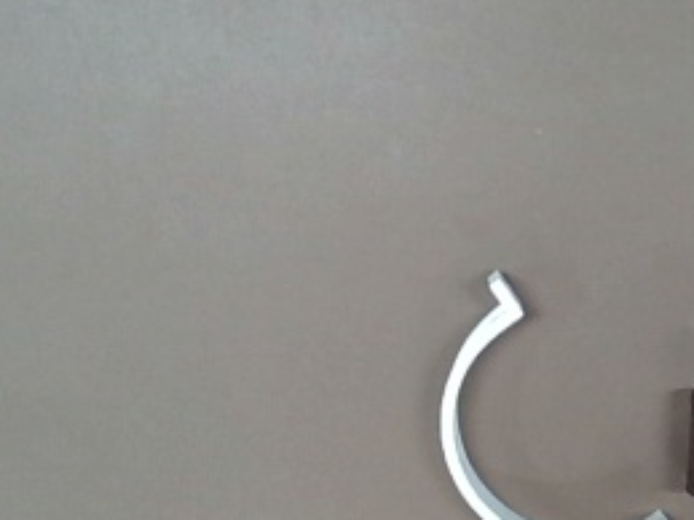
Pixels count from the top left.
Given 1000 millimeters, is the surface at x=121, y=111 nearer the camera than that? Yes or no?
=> yes
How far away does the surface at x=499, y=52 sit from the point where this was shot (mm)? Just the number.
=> 586
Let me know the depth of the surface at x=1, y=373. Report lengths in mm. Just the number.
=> 671
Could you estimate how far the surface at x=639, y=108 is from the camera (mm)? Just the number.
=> 573
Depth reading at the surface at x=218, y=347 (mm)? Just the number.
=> 641
